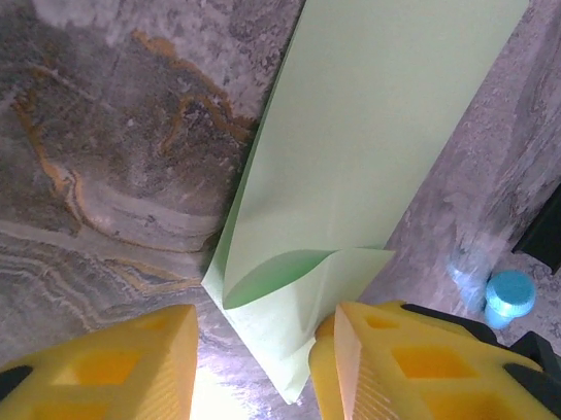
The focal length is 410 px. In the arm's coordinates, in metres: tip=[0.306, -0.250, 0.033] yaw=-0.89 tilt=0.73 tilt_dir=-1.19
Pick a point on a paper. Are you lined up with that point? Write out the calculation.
Paper: pixel (413, 10)
Spot straight below the gripper: (217, 276)
Error right in the picture ≈ 0.062 m
Error up in the picture ≈ 0.055 m
Picture right, in the arm's axes = (cos(yaw), sin(yaw)) = (cos(-0.89), sin(-0.89)) = (0.629, -0.777)
Picture up, in the arm's axes = (-sin(yaw), cos(yaw)) = (0.777, 0.629)
Move = error right · picture right + error up · picture up = 0.062 · (0.629, -0.777) + 0.055 · (0.777, 0.629) = (0.082, -0.014) m
Goal = tip + move = (0.306, -0.250) + (0.082, -0.014) = (0.388, -0.264) m
Distance to move = √(0.082² + (-0.014)²) = 0.083 m
Lined up (within 0.02 m)? 0.083 ≥ 0.02, so no
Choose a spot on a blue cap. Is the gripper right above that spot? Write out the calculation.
Blue cap: pixel (512, 288)
Spot straight below the gripper: (217, 276)
Error right in the picture ≈ 0.320 m
Error up in the picture ≈ -0.254 m
Picture right, in the arm's axes = (cos(yaw), sin(yaw)) = (cos(-0.89), sin(-0.89)) = (0.629, -0.777)
Picture up, in the arm's axes = (-sin(yaw), cos(yaw)) = (0.777, 0.629)
Move = error right · picture right + error up · picture up = 0.320 · (0.629, -0.777) + (-0.254) · (0.777, 0.629) = (0.004, -0.408) m
Goal = tip + move = (0.306, -0.250) + (0.004, -0.408) = (0.310, -0.658) m
Distance to move = √(0.004² + (-0.408)²) = 0.408 m
Lined up (within 0.02 m)? 0.408 ≥ 0.02, so no
